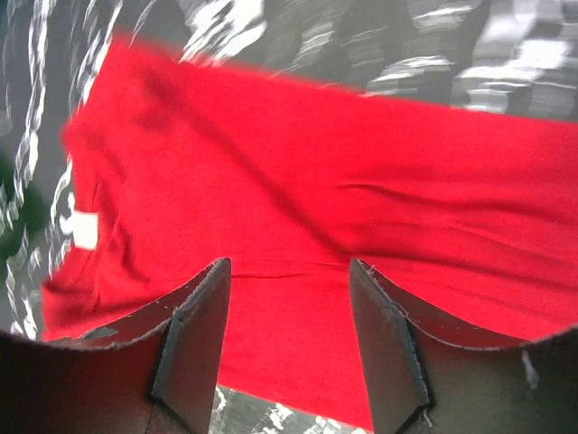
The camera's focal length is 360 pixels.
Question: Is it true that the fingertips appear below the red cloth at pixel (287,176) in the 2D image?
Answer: Yes.

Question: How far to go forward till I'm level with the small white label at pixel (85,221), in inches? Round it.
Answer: 5 inches.

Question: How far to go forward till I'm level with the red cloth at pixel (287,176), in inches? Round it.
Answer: 5 inches.

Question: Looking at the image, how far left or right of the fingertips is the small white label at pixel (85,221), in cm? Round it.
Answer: Left: 19 centimeters.

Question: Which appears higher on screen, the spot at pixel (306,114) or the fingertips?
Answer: The spot at pixel (306,114).

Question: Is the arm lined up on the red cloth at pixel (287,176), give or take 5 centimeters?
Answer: No.

